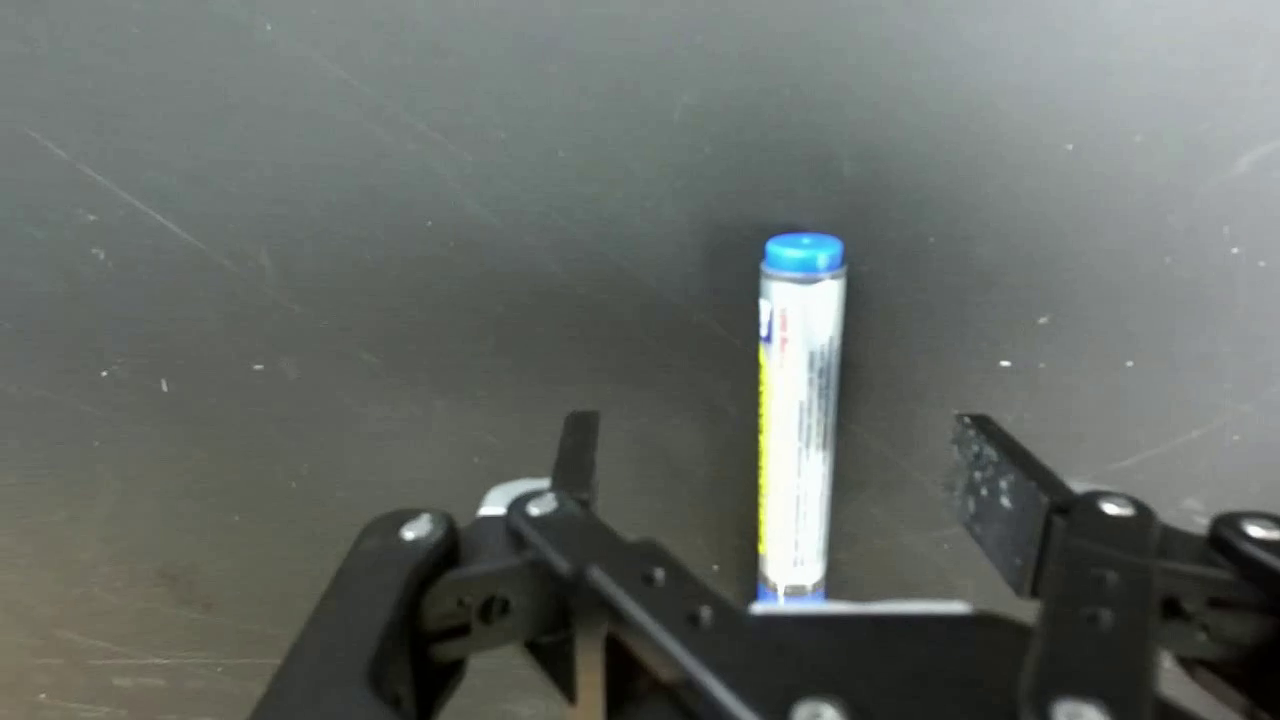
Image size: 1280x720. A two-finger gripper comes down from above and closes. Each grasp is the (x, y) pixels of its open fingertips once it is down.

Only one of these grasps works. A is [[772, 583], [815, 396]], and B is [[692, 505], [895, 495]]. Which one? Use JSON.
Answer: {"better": "B", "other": "too_narrow"}

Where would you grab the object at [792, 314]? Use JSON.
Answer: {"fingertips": [[714, 427], [875, 430]]}

